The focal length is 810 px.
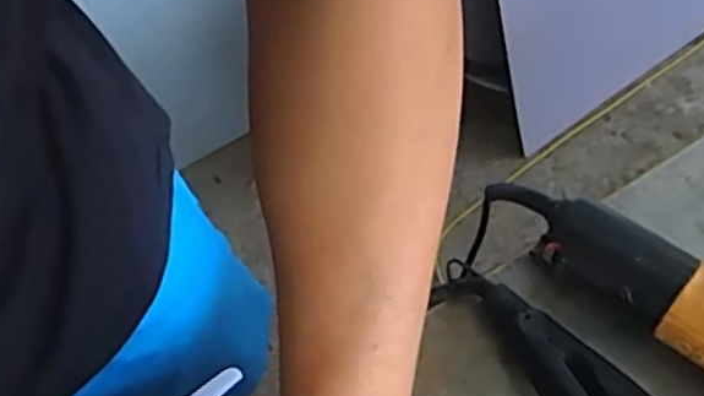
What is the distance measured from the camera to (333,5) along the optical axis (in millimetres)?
279

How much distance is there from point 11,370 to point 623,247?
379 mm

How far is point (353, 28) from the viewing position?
11.02 inches

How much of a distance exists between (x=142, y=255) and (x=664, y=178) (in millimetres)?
376

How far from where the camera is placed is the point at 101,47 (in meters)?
0.501

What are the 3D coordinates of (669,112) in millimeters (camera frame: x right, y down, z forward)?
(598, -158, 1552)

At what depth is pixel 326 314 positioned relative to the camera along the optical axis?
0.324 meters

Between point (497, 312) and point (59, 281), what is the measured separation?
0.274 metres

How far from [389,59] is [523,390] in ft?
1.061

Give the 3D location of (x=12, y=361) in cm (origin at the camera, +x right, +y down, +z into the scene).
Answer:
(-19.3, 9.3, 45.4)

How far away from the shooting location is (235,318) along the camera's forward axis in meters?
0.688

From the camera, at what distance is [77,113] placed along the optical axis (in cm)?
43.8

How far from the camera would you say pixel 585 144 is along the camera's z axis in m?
1.526

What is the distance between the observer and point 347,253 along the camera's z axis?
1.033 feet

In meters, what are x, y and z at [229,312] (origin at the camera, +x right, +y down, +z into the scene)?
(-0.101, 0.095, 0.662)

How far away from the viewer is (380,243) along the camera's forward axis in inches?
12.29

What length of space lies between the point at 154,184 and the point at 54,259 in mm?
104
